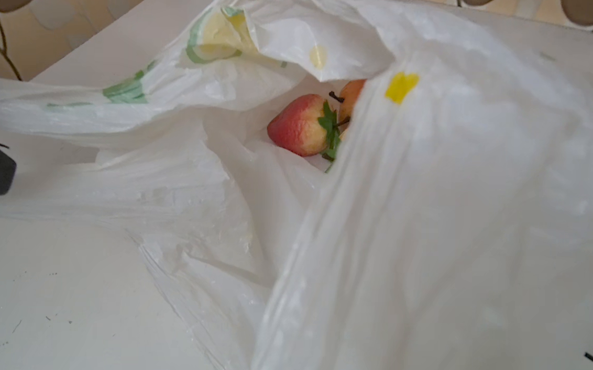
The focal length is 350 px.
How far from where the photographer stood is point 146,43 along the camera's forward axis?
527 mm

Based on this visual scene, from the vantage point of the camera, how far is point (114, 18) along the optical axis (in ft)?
2.15

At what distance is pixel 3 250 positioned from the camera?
12.15 inches

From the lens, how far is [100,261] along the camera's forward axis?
29.7cm

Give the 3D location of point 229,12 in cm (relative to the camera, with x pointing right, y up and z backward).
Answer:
(-3.7, 8.5, -19.6)

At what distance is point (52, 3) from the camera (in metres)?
0.56

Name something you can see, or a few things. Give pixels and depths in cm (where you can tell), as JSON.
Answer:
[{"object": "red strawberry", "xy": [300, 128], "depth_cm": 32.5}, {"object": "stemmed apple", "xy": [350, 95]}]

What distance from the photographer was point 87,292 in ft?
0.92

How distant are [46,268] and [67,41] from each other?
0.45m

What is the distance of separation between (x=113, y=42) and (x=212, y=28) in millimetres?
432

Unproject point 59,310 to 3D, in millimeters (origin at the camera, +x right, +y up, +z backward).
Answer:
(-199, -99, -270)

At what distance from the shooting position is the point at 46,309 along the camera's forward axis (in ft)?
0.89

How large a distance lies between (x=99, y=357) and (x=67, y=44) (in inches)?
21.59

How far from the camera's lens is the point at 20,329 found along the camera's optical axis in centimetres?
26.0
